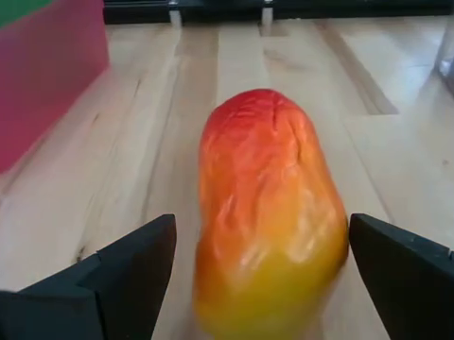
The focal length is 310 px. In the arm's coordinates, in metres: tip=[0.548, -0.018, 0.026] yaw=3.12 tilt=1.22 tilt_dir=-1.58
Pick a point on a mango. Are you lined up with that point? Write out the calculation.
Mango: pixel (268, 210)
Going straight down, the gripper lands at: (267, 226)
Gap right in the picture ≈ -0.001 m
Gap up in the picture ≈ -0.008 m (measured parallel to the ground, though from here the point appears above the landing spot)
Picture right, in the arm's axes = (cos(yaw), sin(yaw)) = (cos(3.12), sin(3.12)) = (-1.000, 0.022)
Picture up, in the arm's axes = (-sin(yaw), cos(yaw)) = (-0.022, -1.000)
Move = gap right × picture right + gap up × picture up = -0.001 × (-1.000, 0.022) + (-0.008) × (-0.022, -1.000) = (0.001, 0.008) m
New position = tip + move = (0.548, -0.018) + (0.001, 0.008) = (0.549, -0.010) m
Length of the move = √(0.001² + 0.008²) = 0.008 m
Lined up (within 0.02 m)? 0.008 < 0.02, so yes
